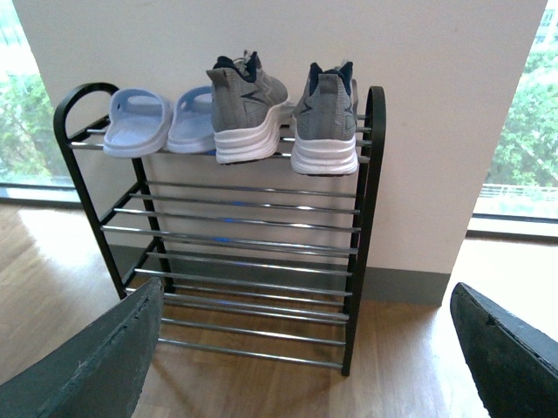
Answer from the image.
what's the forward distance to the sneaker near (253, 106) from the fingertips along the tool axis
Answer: 0.407 m
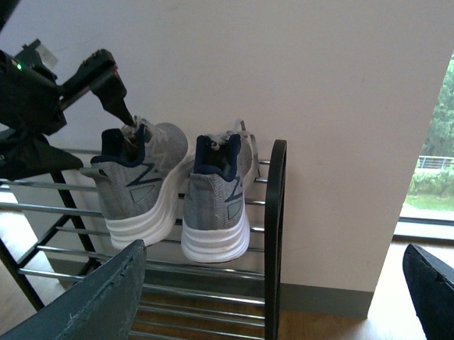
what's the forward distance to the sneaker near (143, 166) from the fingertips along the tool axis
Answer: 0.238 m
